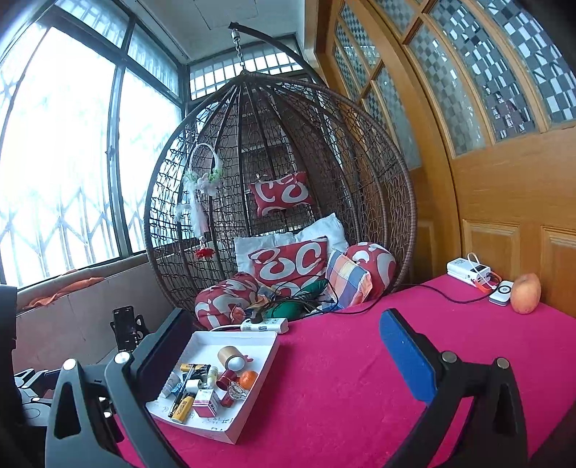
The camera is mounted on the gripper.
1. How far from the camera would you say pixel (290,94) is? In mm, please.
Estimated at 822 mm.
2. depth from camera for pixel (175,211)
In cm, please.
Somewhere near 87.5 cm.
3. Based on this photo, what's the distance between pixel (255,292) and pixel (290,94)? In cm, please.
My estimate is 85.0 cm.
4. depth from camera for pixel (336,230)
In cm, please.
About 108.9 cm.
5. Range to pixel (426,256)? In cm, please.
Roughly 76.4 cm from the viewpoint.
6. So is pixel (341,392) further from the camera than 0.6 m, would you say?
No.
